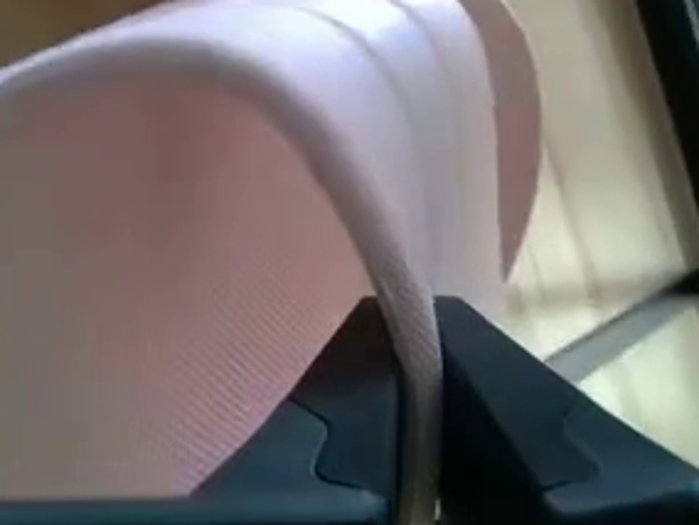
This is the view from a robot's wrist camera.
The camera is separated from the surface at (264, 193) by 14.3 cm.
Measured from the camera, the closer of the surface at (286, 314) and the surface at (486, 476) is the surface at (486, 476).
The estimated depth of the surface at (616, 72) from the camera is 32.2 cm.
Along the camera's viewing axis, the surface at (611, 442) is 6.9 cm out.
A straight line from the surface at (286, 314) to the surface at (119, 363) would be 3.1 cm long.
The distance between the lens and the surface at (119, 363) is 14.2 cm.
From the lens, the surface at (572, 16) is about 30.6 cm away.
